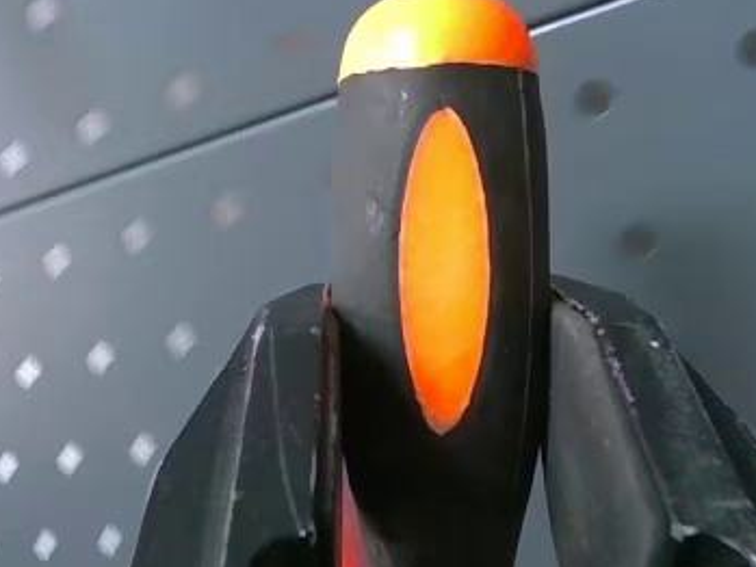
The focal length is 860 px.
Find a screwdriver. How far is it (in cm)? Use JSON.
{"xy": [442, 340], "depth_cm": 8.6}
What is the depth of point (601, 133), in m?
0.135
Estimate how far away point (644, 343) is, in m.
0.081
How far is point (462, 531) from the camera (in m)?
0.090
